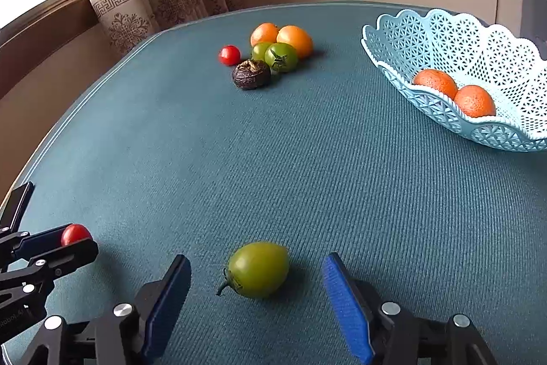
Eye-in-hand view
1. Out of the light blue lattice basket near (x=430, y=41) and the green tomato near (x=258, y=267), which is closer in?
The green tomato.
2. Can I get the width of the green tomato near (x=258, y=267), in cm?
2.9 cm.
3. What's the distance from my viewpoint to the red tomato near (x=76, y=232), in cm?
15.2 cm.
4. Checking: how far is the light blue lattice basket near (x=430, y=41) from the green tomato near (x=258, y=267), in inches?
11.1 in.
